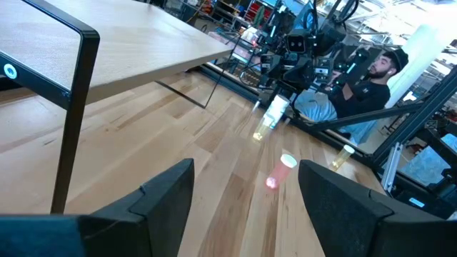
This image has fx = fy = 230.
forward end effector travel left to the white cap at 288,160: 238mm
L/R of the white cap at 288,160 w.r.t. gripper: Right
